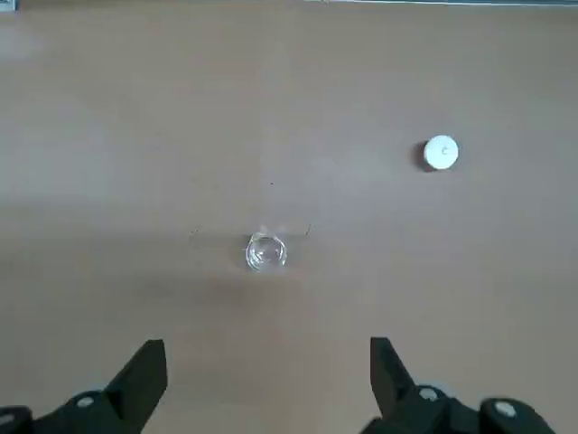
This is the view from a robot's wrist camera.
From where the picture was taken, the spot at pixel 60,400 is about 0.606 m away.
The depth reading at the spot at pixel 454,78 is 0.572 m.
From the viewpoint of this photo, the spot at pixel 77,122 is 0.585 m away.
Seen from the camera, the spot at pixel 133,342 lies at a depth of 0.600 m.
